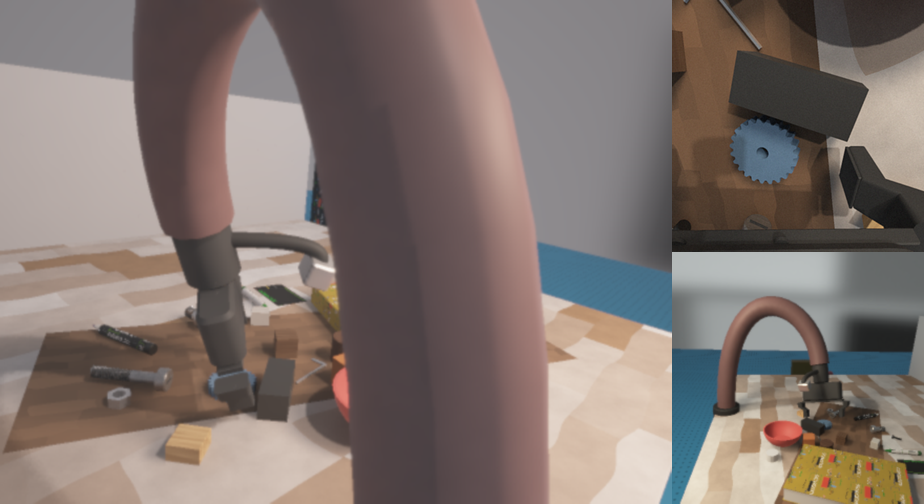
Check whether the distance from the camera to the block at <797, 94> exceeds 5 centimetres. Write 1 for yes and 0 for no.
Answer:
1
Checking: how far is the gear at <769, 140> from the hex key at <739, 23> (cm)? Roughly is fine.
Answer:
8 centimetres
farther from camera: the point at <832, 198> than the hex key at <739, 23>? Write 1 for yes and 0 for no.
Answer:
1
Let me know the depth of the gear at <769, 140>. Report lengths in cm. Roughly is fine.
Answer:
14 centimetres
